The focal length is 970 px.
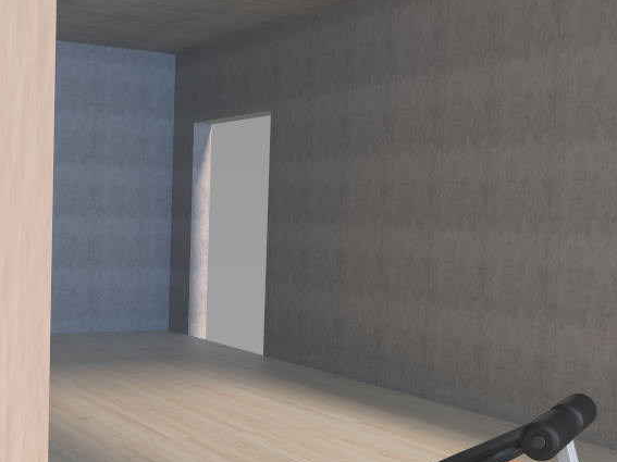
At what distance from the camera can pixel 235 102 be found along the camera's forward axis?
28.2ft

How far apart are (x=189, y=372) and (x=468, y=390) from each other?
83.8 inches

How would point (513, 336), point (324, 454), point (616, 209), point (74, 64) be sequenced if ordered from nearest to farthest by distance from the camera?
point (324, 454) < point (616, 209) < point (513, 336) < point (74, 64)

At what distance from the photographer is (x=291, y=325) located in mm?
7758

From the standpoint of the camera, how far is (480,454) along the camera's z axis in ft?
6.94

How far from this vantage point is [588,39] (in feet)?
17.5

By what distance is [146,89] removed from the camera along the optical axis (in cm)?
950

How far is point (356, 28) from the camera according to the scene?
23.3 feet

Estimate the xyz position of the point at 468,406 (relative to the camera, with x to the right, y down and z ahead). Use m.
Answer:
(0.99, 1.09, 6.03)

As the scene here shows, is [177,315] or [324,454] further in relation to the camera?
[177,315]

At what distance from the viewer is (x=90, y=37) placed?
881 centimetres

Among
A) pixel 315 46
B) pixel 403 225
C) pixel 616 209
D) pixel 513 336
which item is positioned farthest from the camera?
pixel 315 46

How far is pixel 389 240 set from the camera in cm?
673

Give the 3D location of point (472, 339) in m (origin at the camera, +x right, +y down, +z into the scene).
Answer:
(1.01, 0.67, 6.02)

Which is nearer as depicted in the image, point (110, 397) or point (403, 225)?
point (110, 397)

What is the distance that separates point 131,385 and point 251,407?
1.02 meters

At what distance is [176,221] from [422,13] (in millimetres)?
3929

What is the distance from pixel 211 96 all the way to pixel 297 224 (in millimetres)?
1937

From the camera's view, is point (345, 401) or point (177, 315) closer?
point (345, 401)

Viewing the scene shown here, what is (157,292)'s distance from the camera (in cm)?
961

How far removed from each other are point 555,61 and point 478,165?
0.80m

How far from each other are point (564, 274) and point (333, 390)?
1858mm

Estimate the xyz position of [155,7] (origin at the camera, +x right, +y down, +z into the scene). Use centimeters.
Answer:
(-119, -173, 749)
